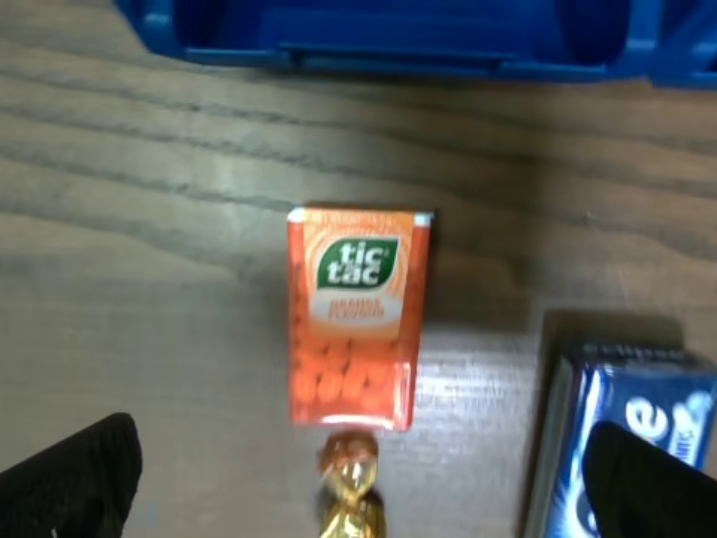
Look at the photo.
<question>versus the orange box at (356, 247), is the blue three-compartment tray at (695, 44) farther or closer in camera depth?</question>
<answer>Closer</answer>
<question>The orange box at (356, 247) won't move. To reach it, does the blue three-compartment tray at (695, 44) go up or down in the image?</question>
<answer>Down</answer>
<question>Is the blue three-compartment tray at (695, 44) located left or right of the gripper in the camera view?</question>
<answer>Right</answer>
<question>Seen in the photo, is the blue three-compartment tray at (695, 44) positioned left or right of the orange box at (356, 247)?</question>
<answer>Right</answer>
